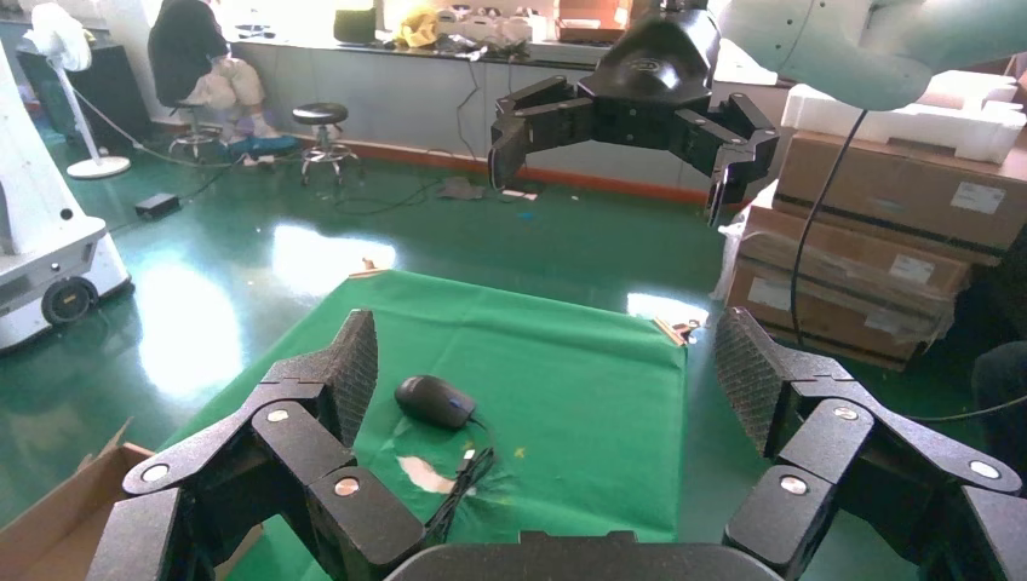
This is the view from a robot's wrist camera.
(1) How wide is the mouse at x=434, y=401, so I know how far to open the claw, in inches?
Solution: approx. 2.3 in
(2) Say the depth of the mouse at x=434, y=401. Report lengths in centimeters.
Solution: approx. 66.7 cm
